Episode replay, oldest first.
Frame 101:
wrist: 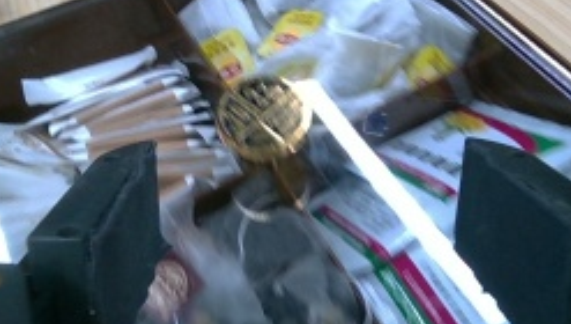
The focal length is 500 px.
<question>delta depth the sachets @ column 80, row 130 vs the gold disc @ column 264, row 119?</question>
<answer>5.5 centimeters</answer>
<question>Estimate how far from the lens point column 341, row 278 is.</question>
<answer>17.1 centimeters</answer>
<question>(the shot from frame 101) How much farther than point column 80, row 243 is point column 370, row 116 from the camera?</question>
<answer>14.8 centimeters</answer>
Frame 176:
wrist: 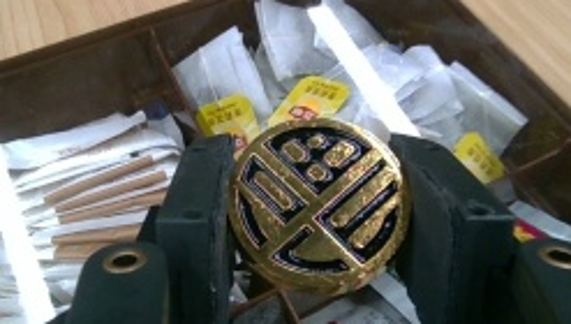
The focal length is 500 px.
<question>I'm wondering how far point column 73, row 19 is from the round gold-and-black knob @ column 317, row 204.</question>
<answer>26.6 centimeters</answer>
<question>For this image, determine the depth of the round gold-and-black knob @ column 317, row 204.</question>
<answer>8.7 centimeters</answer>
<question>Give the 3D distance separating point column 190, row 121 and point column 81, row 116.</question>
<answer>6.3 centimeters</answer>
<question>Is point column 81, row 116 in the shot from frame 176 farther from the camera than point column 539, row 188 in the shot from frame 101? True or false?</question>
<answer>true</answer>
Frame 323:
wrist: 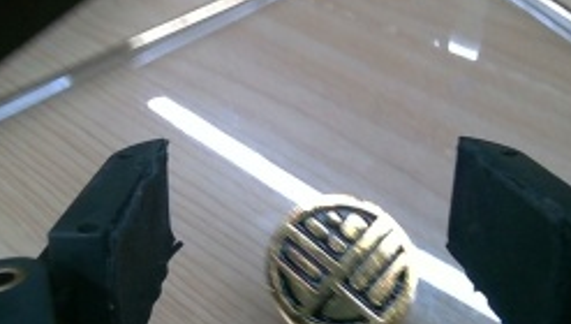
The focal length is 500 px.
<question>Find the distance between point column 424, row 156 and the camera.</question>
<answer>15.8 centimeters</answer>
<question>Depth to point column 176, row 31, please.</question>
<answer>20.0 centimeters</answer>
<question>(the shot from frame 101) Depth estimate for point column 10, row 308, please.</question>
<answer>5.9 centimeters</answer>
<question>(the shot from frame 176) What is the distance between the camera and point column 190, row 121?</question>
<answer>19.9 centimeters</answer>
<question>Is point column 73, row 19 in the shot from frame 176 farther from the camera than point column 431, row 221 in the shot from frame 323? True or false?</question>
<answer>true</answer>
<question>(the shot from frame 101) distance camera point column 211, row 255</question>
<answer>17.4 centimeters</answer>
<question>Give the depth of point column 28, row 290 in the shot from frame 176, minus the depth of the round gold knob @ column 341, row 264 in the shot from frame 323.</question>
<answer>4.6 centimeters</answer>
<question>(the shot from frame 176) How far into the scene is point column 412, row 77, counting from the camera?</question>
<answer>20.5 centimeters</answer>
